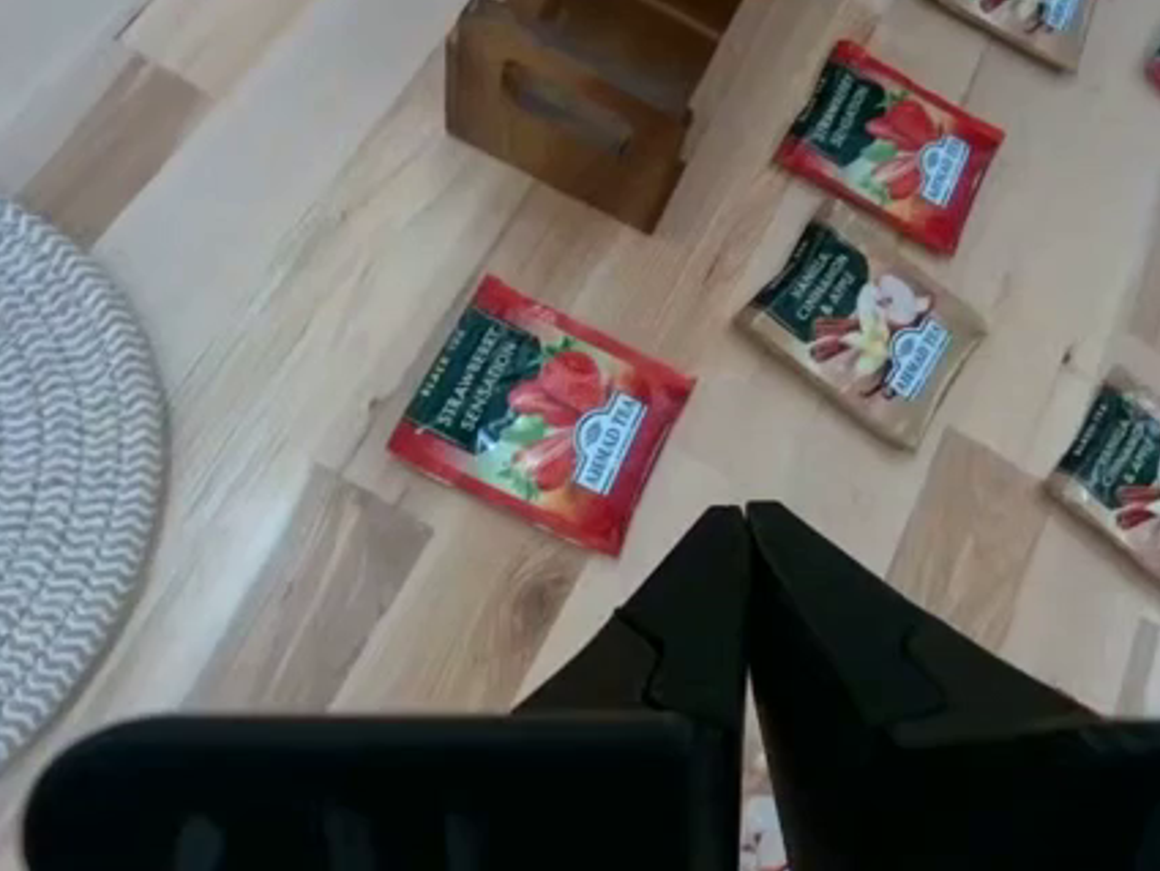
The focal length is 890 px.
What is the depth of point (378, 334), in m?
0.272
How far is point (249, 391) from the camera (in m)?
0.259
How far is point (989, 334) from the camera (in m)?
0.322
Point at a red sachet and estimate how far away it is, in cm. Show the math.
Location: (544, 410)
Endpoints: (435, 363), (652, 472)
Size in pixels = sqrt((652 - 435)^2 + (472 - 363)^2) = 243 px
Actual size: about 7.5 cm
Distance = focal length * actual size / size in pixels = 890 * 7.5 / 243 = 27.5 cm
